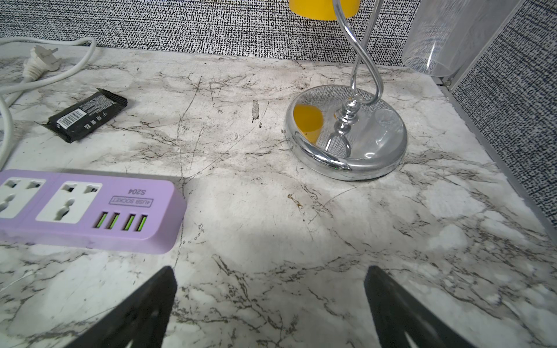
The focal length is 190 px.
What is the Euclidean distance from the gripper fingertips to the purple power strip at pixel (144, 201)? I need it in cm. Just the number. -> 12.2
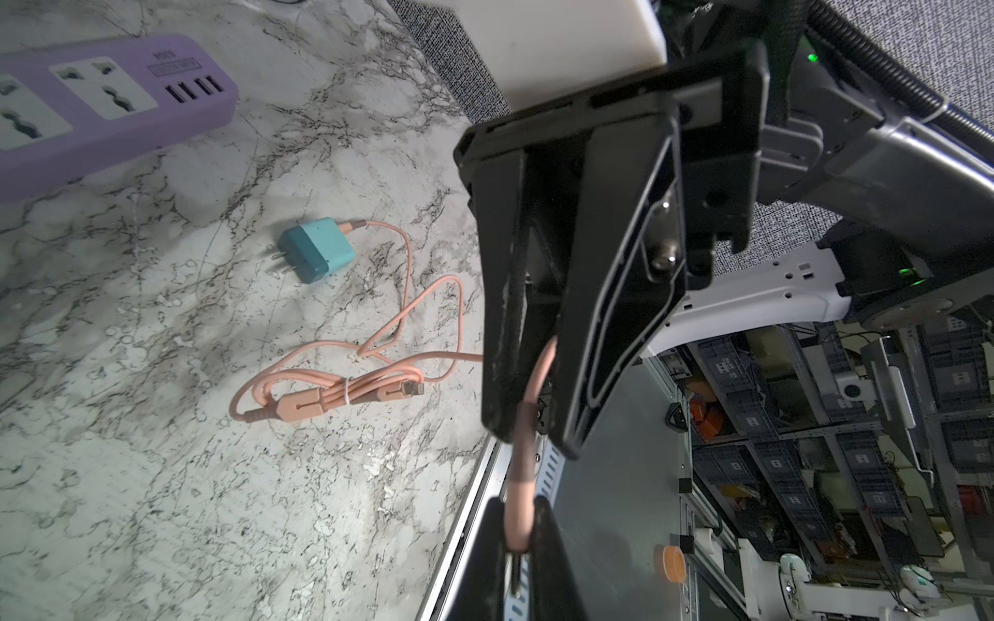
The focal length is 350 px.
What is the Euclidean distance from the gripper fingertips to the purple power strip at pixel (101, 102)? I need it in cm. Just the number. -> 32.3
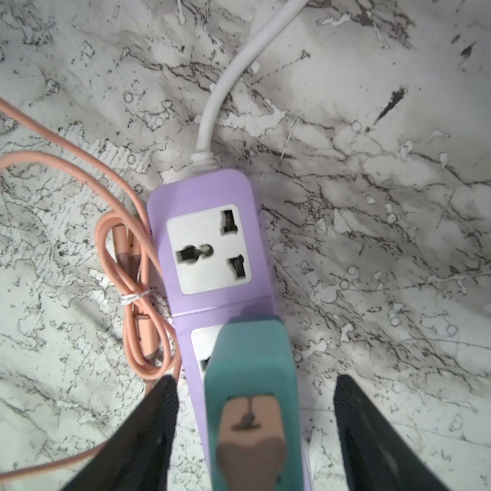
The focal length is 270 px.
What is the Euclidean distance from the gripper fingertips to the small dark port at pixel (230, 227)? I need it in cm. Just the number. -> 6.0
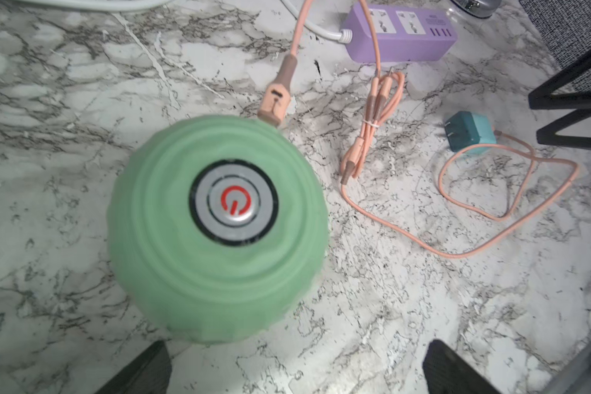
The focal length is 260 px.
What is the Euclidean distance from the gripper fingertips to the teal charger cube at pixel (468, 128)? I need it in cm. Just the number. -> 30.8
